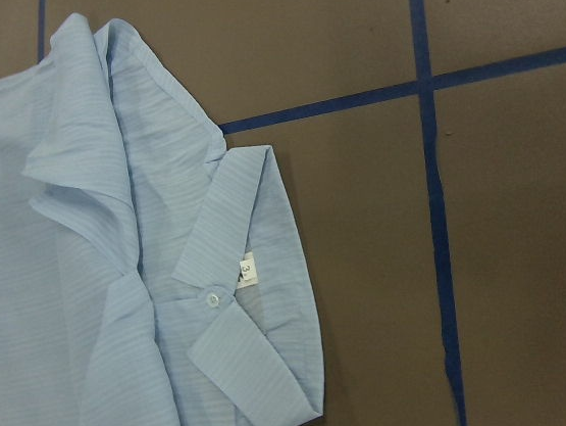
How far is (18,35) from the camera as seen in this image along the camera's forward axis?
52.8 cm

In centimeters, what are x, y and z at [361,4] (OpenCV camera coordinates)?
(5.9, -15.8, 35.6)

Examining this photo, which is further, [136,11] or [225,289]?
[136,11]

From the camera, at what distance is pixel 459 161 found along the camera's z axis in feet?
1.033

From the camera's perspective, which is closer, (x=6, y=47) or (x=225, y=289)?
(x=225, y=289)

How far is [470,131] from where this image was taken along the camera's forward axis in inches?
12.38

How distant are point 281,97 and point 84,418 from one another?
309 mm

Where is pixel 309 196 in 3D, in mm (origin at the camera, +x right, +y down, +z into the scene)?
(20, -12, 355)

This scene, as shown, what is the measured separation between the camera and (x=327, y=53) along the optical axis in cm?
36.2

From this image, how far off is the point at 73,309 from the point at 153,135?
0.171 metres

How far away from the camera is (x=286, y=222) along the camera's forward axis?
0.359 m

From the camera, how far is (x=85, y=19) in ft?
1.539

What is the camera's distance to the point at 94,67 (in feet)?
1.435

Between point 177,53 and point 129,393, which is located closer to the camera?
point 129,393

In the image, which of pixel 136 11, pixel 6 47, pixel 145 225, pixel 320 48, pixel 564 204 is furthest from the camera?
pixel 6 47

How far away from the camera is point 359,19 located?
0.355 m

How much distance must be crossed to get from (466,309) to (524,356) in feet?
0.134

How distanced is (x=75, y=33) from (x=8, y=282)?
0.262 m

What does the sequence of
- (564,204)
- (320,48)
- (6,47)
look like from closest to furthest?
(564,204), (320,48), (6,47)

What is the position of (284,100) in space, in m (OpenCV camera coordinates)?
(0.001, -0.089, 0.373)

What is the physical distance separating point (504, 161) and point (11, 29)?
1.778ft

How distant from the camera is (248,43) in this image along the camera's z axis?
15.46 inches

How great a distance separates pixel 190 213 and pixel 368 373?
188 millimetres
